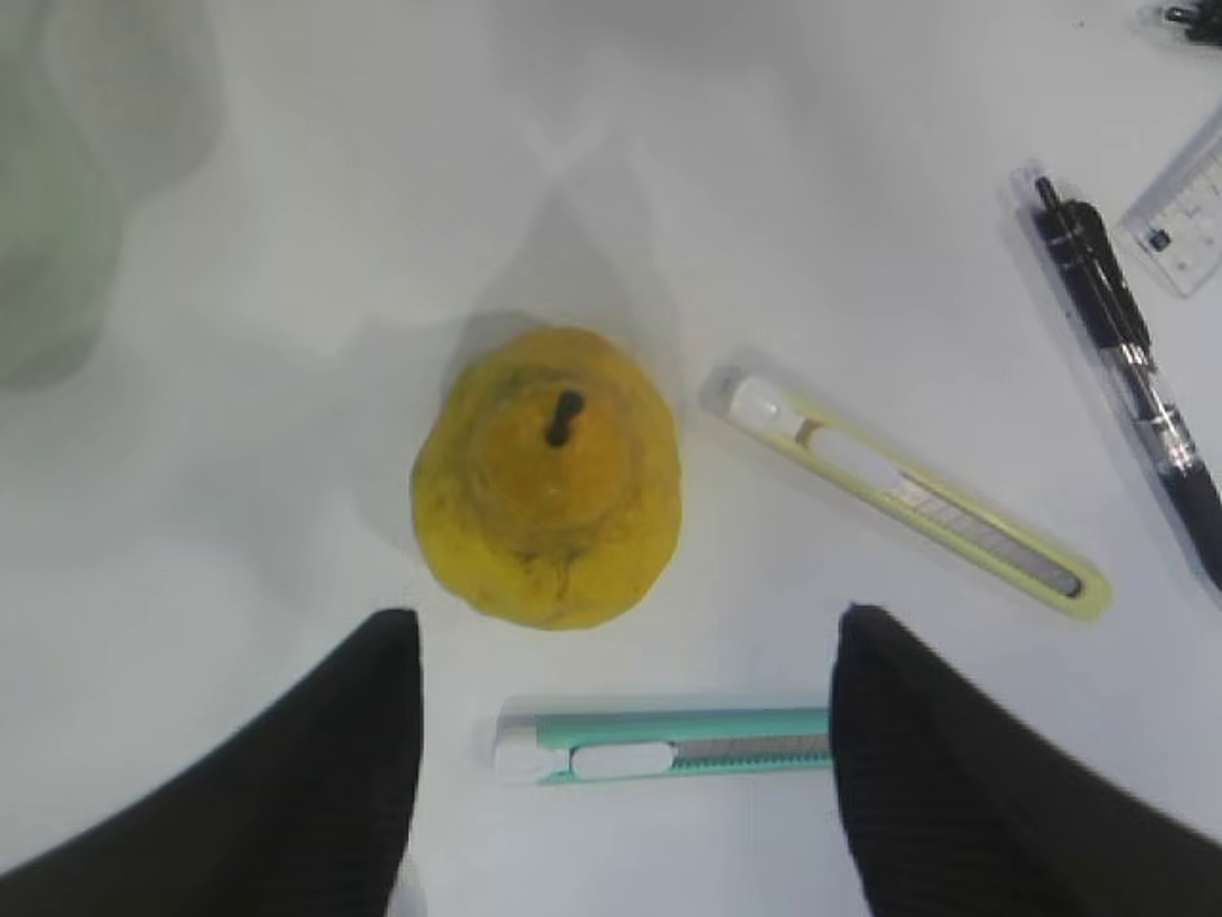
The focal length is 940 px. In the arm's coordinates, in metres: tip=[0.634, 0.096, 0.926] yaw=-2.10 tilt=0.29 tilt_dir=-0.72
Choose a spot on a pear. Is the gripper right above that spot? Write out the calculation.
Pear: pixel (548, 480)
Going straight down, the gripper lands at: (603, 539)
Error right in the picture: about -0.011 m
Error up in the picture: about 0.015 m
Picture right, in the arm's axes = (cos(yaw), sin(yaw)) = (cos(-2.10), sin(-2.10)) = (-0.505, -0.863)
Picture up, in the arm's axes = (-sin(yaw), cos(yaw)) = (0.863, -0.505)
Move = error right * picture right + error up * picture up = -0.011 * (-0.505, -0.863) + 0.015 * (0.863, -0.505) = (0.018, 0.002) m
Goal = tip + move = (0.634, 0.096) + (0.018, 0.002) = (0.652, 0.098) m
Length of the move = sqrt(0.018^2 + 0.002^2) = 0.018 m
Lined up (within 0.02 m)? 0.018 < 0.02, so yes
